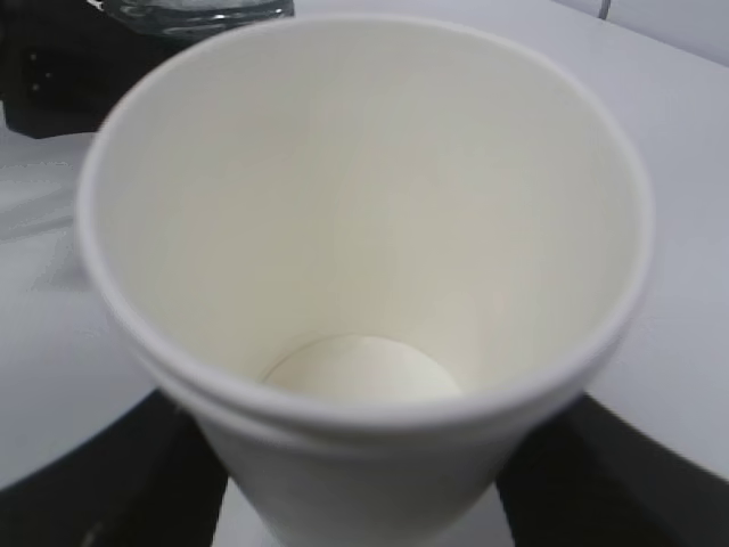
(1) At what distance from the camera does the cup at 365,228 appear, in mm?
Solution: 127 mm
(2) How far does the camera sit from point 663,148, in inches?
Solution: 11.5 in
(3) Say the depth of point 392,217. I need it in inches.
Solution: 4.9 in
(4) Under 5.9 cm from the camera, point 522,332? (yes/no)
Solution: no
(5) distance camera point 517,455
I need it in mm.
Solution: 97 mm
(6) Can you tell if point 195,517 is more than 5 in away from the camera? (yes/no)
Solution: no
